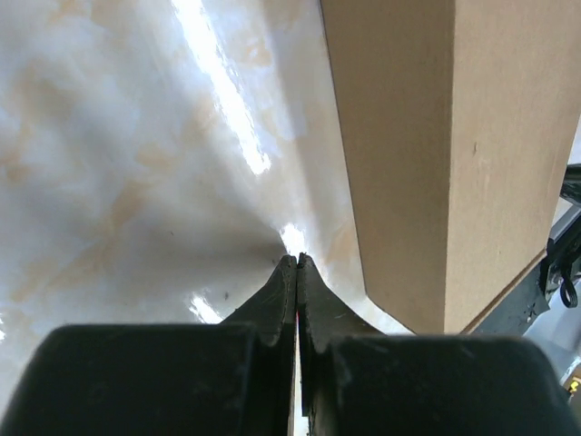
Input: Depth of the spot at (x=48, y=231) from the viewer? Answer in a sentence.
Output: The spot at (x=48, y=231) appears at a camera distance of 97 millimeters.
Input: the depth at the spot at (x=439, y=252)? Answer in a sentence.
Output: Seen from the camera, the spot at (x=439, y=252) lies at a depth of 129 millimeters.
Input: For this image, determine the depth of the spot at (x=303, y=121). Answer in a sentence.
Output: The z-distance from the camera to the spot at (x=303, y=121) is 132 millimeters.
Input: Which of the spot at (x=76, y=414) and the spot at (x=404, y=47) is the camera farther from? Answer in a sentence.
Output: Of the spot at (x=76, y=414) and the spot at (x=404, y=47), the one with the larger depth is the spot at (x=404, y=47).
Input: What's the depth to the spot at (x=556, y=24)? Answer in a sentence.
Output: The range from the camera to the spot at (x=556, y=24) is 114 millimeters.
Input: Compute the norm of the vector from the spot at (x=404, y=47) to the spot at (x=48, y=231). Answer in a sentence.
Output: From the spot at (x=404, y=47) to the spot at (x=48, y=231) it is 111 millimeters.
